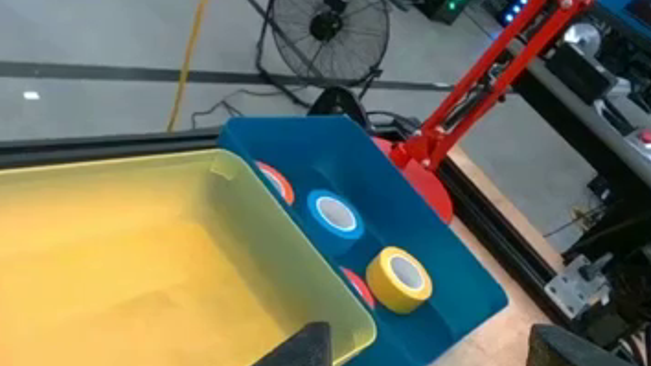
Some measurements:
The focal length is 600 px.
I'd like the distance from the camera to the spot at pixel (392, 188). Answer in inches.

23.9 inches

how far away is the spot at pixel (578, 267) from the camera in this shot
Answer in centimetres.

79.9 centimetres

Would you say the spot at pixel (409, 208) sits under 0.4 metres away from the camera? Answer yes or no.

No

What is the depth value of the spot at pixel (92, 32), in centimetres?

226.5 centimetres

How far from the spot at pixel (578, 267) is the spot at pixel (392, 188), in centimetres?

36.0 centimetres

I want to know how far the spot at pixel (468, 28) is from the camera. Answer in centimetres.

517.2 centimetres

